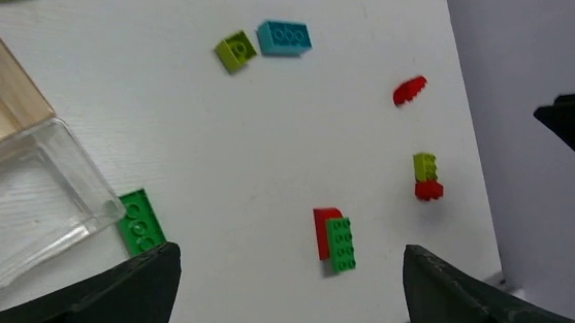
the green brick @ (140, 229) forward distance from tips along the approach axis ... 128 millimeters.
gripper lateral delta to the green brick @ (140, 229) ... Left 139 millimeters.
